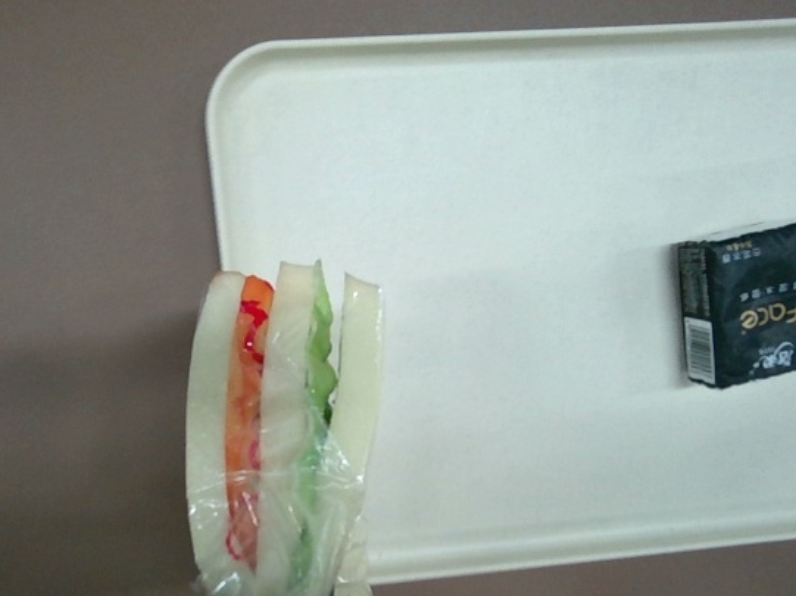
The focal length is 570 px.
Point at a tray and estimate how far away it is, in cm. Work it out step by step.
Position in the image: (511, 180)
Edges: (515, 33), (536, 565)
Span in the image = sqrt((536 - 515)^2 + (565 - 33)^2) = 532 px
Physical span ≈ 27.3 cm
Distance from the camera = focal length * physical span / span in the image = 570 * 27.3 / 532 = 29.2 cm
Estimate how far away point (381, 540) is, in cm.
31.0
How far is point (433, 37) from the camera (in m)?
0.257
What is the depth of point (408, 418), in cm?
29.7
